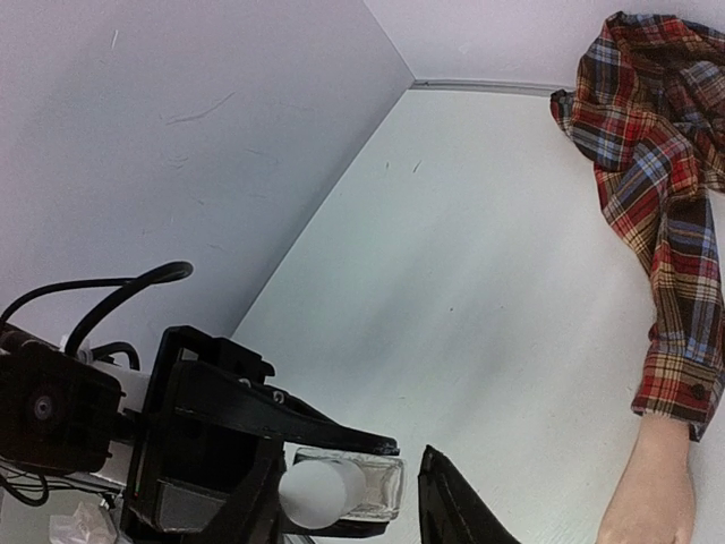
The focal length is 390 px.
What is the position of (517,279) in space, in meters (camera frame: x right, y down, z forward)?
(0.186, 0.007, 0.419)

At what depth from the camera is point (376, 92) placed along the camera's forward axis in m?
0.718

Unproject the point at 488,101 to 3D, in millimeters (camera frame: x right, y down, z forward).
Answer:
(226, -287, 586)

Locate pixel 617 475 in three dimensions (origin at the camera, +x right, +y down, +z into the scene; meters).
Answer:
(0.237, 0.182, 0.263)

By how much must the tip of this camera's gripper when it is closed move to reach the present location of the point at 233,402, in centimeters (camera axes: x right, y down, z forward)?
(-4.5, -0.5, 3.6)

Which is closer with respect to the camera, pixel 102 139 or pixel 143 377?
pixel 143 377

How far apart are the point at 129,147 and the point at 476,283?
0.504 meters

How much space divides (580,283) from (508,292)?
84mm

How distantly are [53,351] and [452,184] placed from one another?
1.749 feet

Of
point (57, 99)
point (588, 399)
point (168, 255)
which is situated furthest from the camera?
point (168, 255)

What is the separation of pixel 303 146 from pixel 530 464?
58.9 centimetres

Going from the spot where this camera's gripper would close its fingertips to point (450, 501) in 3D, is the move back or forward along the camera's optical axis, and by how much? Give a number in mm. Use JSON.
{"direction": "back", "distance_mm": 25}

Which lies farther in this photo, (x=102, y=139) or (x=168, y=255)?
(x=168, y=255)

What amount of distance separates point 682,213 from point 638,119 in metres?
0.118

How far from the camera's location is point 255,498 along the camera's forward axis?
72mm

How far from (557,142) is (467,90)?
0.238 meters

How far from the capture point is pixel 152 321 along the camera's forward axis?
0.581m

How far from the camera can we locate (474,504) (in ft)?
0.219

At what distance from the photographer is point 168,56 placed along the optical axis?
0.462 meters

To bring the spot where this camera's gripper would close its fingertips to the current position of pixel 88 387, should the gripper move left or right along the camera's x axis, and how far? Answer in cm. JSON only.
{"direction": "left", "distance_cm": 8.5}

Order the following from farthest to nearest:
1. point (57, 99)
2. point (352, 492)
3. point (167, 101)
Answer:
point (167, 101) → point (57, 99) → point (352, 492)

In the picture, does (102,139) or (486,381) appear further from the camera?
(102,139)

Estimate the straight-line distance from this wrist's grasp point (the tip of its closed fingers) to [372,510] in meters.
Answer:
0.021

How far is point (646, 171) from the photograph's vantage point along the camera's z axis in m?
0.305

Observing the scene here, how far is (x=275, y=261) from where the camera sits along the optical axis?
700 mm

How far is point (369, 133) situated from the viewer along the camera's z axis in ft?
2.433

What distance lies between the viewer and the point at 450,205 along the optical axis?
1.732 ft
